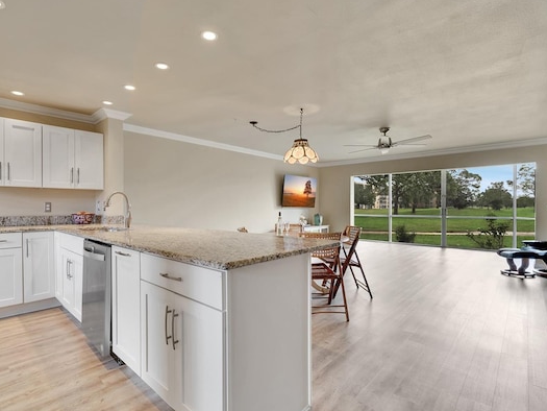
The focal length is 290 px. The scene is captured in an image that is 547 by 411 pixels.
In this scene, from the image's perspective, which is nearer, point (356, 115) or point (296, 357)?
point (296, 357)

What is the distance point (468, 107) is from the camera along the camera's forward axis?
406 cm

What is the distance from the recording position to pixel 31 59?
7.76ft

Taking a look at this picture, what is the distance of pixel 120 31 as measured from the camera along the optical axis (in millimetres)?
2053

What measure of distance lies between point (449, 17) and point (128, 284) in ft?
9.22

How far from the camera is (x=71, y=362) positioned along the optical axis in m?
2.07

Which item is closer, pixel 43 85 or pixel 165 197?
pixel 43 85

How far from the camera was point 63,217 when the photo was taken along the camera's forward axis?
3.68m

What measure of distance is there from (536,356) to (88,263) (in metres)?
3.58

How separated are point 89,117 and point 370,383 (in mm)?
4436

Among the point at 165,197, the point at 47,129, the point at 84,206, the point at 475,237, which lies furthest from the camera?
the point at 475,237

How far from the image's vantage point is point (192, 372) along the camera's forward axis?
138 centimetres

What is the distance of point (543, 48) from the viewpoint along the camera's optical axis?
259 centimetres

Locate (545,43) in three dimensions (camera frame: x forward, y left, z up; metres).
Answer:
(2.51, -2.14, 1.29)

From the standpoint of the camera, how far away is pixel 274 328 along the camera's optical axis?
58.5 inches

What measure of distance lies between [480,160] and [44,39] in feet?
26.3

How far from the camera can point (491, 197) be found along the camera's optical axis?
7609mm

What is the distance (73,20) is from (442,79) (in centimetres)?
332

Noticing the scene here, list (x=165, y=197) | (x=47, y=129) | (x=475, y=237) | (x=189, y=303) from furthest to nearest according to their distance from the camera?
(x=475, y=237), (x=165, y=197), (x=47, y=129), (x=189, y=303)

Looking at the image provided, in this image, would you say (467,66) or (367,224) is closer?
(467,66)

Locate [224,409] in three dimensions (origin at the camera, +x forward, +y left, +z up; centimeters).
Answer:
(125, 22, -89)

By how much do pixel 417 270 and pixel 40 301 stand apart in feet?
18.0

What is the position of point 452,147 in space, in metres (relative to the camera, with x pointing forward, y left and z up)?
(6.88, -3.97, 1.29)
